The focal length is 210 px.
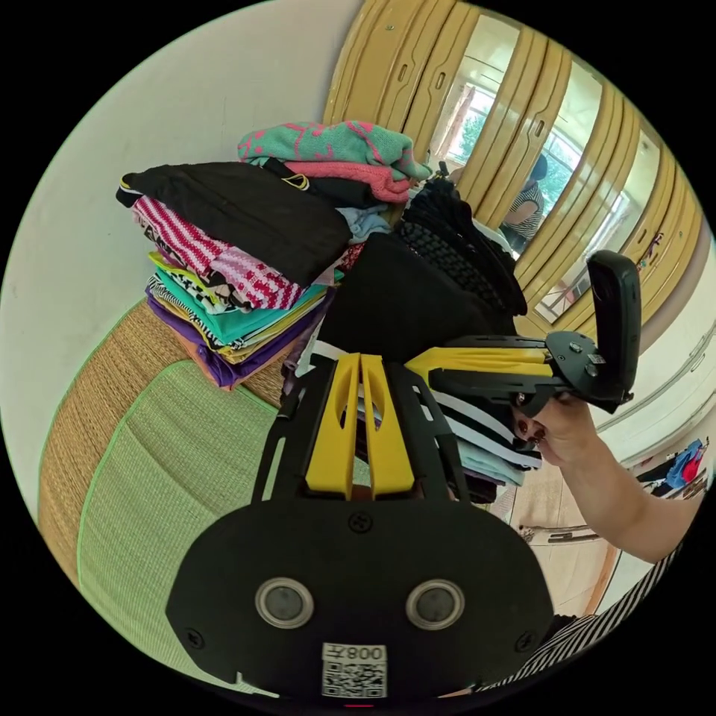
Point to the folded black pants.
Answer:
[406, 309]

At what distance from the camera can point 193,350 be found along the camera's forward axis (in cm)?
33.0

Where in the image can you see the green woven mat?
(171, 462)

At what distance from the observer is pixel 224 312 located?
267 millimetres

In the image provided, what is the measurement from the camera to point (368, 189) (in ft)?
1.371

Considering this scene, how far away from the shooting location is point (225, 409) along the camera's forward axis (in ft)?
1.120

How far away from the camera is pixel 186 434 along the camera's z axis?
28.8cm

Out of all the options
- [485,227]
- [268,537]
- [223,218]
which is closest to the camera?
[268,537]

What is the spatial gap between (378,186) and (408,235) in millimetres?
151

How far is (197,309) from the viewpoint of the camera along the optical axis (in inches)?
10.39

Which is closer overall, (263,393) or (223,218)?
(223,218)

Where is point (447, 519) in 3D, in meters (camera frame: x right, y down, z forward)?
(0.024, 0.043, 0.046)

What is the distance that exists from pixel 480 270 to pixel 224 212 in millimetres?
572

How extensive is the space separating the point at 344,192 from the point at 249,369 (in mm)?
473

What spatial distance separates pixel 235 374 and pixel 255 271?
193 mm

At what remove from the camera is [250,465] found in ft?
1.004

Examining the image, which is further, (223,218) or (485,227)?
(485,227)

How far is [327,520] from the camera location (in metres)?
0.047

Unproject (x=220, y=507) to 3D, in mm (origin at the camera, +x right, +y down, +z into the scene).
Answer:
(-235, 237, 247)
